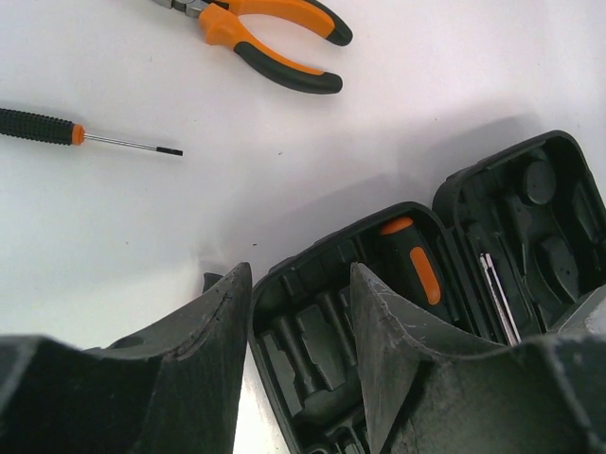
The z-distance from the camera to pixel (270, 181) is 23.2 cm.
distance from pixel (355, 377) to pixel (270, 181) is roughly 13.3 cm
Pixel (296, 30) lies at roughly 24.1 cm from the camera.
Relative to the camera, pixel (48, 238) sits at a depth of 18.9 cm.
